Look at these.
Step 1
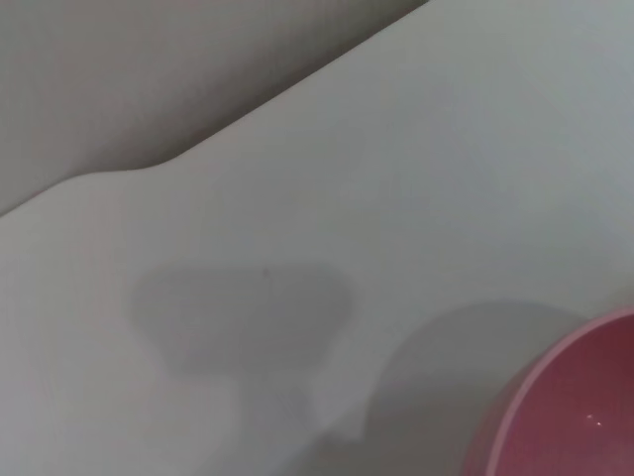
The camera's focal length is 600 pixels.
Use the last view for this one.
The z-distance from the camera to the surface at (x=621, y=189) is 31.1 cm.
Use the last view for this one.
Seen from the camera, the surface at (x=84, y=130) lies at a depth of 30.9 cm.
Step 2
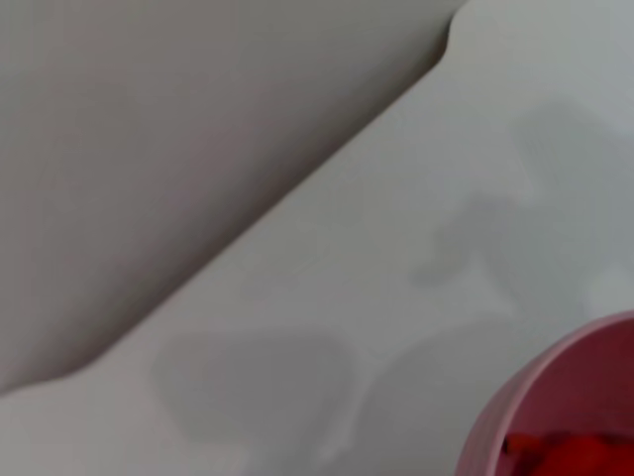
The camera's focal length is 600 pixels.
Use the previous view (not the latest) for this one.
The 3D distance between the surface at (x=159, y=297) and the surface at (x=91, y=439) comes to 6.8 cm.
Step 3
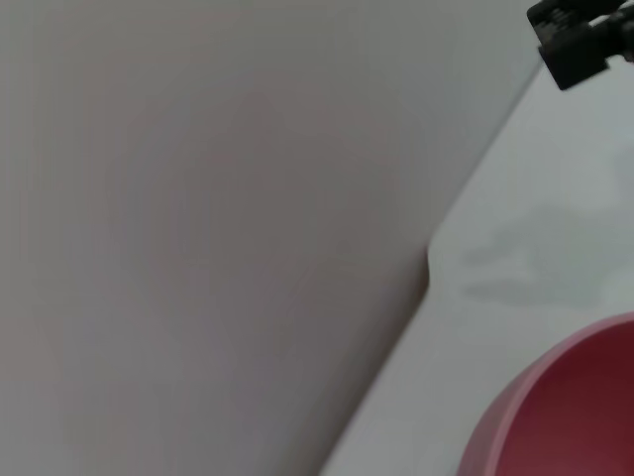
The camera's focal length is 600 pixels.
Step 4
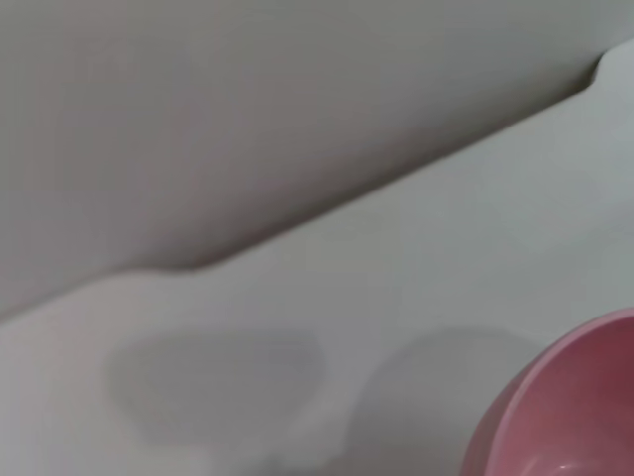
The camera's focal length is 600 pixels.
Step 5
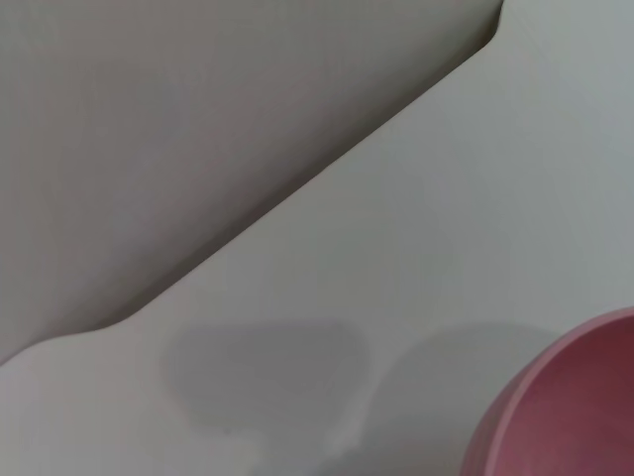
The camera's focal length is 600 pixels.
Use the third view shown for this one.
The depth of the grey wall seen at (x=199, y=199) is 30.7 cm.
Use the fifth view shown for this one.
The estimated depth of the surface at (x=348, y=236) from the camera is 34.5 cm.
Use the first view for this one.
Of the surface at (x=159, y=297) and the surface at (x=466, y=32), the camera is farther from the surface at (x=466, y=32).
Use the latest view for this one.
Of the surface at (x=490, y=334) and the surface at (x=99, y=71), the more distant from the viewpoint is the surface at (x=490, y=334).
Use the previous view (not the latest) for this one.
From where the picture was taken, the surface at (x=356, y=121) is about 34.7 cm away.
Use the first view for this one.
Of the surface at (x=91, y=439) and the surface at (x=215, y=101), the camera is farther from the surface at (x=215, y=101).
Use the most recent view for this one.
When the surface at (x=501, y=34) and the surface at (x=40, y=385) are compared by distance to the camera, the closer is the surface at (x=40, y=385).
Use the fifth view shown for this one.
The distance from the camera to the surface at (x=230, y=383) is 30.6 cm.
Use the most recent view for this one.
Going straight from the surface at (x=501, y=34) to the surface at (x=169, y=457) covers 34.1 cm.
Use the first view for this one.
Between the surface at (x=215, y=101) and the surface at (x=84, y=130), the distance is 7.9 cm.
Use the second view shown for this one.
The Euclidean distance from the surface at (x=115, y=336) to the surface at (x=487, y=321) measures 22.1 cm.
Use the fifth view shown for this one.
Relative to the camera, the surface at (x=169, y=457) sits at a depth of 29.0 cm.
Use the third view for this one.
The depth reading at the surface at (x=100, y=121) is 26.1 cm.
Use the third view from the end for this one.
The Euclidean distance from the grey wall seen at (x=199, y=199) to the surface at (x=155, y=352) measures 8.0 cm.
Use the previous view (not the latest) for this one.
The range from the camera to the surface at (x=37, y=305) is 31.8 cm.
